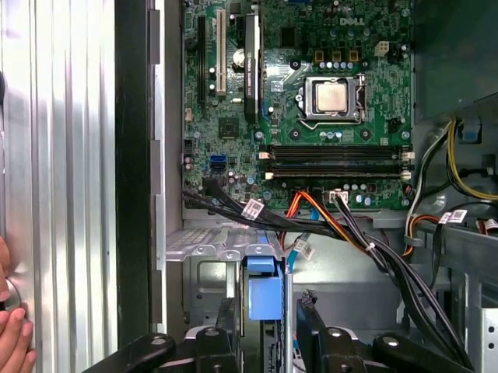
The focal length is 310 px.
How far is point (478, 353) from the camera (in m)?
0.187
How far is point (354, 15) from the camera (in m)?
0.326
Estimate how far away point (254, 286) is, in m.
0.190
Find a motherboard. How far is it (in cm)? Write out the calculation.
Pixel: (298, 85)
Endpoints: (184, 104), (412, 104)
Size in pixels = 412 - 184 = 228 px
True size: about 24.4 cm
Depth = focal length * true size / size in pixels = 310 * 24.4 / 228 = 33.2 cm
